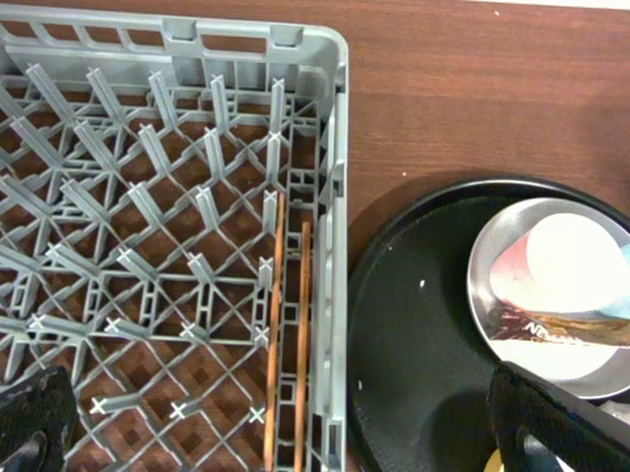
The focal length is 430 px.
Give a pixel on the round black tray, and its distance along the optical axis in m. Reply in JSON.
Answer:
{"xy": [415, 342], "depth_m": 0.401}

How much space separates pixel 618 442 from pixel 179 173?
1.347 ft

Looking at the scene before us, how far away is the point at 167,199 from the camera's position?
0.411m

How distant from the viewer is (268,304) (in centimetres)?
38.3

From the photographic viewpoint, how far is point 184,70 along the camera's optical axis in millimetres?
422

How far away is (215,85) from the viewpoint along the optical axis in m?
0.394

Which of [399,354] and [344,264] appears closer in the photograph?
[344,264]

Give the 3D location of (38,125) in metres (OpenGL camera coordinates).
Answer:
(-0.287, 0.115, -0.420)

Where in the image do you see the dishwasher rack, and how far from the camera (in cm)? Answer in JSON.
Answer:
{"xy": [337, 156], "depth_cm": 34.4}

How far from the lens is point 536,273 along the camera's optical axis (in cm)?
34.4

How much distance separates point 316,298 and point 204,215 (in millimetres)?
123

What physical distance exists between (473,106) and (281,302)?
0.316 meters

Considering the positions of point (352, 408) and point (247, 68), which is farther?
point (247, 68)

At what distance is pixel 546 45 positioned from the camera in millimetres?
539

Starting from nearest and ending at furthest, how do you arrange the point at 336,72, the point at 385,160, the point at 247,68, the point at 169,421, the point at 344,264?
the point at 344,264 → the point at 169,421 → the point at 336,72 → the point at 247,68 → the point at 385,160

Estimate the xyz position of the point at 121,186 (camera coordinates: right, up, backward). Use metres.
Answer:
(-0.192, 0.049, -0.409)

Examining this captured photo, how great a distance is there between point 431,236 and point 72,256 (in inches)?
12.92

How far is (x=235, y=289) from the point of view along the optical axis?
387mm

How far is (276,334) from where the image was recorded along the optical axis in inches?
14.37
